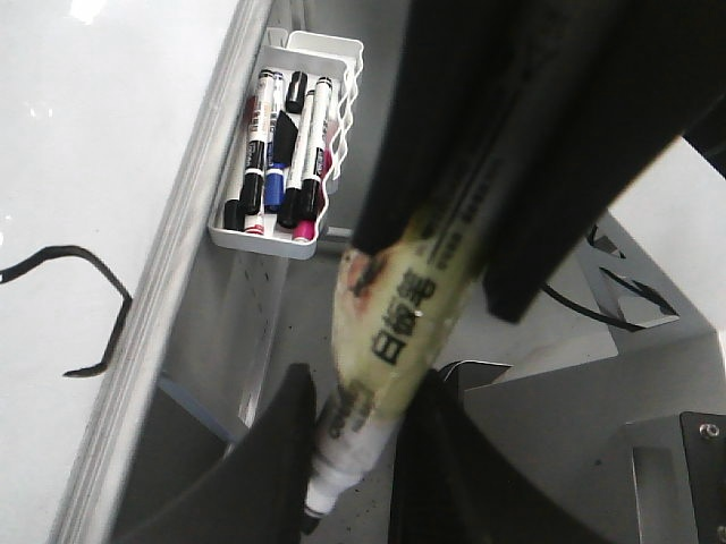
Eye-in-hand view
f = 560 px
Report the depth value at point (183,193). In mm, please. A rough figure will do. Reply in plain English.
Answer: I'd say 260 mm.
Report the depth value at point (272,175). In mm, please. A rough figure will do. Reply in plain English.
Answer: I'd say 452 mm.
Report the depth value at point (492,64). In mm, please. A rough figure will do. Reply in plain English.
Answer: I'd say 72 mm.
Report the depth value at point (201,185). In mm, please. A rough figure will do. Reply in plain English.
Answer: I'd say 266 mm.
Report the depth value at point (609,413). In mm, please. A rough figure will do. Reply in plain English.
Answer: I'd say 528 mm.
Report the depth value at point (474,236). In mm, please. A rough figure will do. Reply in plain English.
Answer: I'd say 85 mm.
